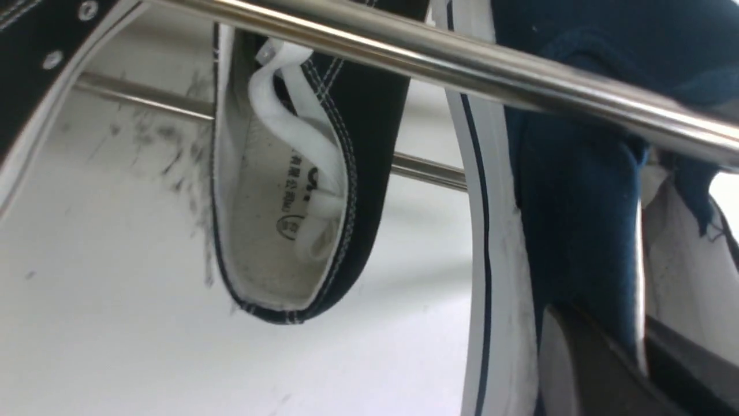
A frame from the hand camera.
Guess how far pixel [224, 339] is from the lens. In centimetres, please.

32.8cm

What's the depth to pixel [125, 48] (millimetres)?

332mm

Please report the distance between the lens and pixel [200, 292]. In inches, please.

12.9in

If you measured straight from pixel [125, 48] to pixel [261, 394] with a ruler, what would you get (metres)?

0.234m

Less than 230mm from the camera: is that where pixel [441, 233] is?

No

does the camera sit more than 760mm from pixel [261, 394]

No

